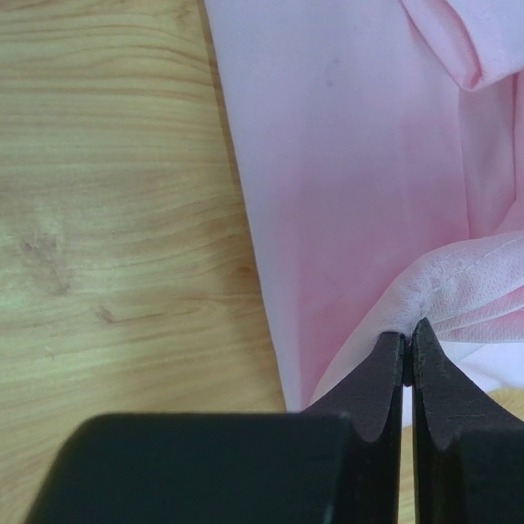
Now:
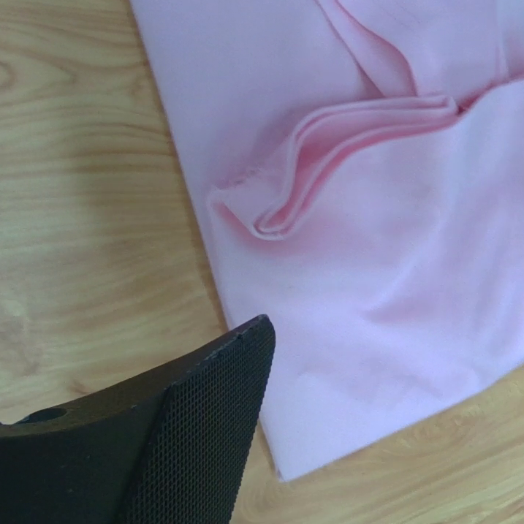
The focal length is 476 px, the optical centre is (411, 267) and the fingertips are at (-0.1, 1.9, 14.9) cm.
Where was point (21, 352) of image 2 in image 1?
[54, 271]
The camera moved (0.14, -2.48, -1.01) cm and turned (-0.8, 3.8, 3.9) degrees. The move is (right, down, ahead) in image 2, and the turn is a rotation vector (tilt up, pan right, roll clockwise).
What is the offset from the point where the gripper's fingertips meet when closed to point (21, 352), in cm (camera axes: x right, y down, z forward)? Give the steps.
Same point in image 1: (54, 271)
Lens distortion: small
Without the rotation = (54, 271) rotated by (0.8, -3.8, -3.9) degrees = (3, 291)
Disparity in y = 291 - 352 = -61 px
Pixels from centre = 291 - 267 = 24 px
Depth = (focal length × move down - pixels from centre × move ahead) / disparity = (476 × (-2.48) - 24 × (-1.01)) / (-61) = (-1180.48 - (-24.24)) / (-61) = -1156.24 / (-61) = 19.0 cm
Right of the camera ≈ -15.8 cm
Down from the camera ≈ 3.4 cm
From the fingertips = (right, down, depth) - fingertips = (-15.8, 3.4, 19.0) - (-0.1, 1.9, 14.9) = (-15.7, 1.5, 4.1) cm
If I closed now, would that point be between the fingertips? no
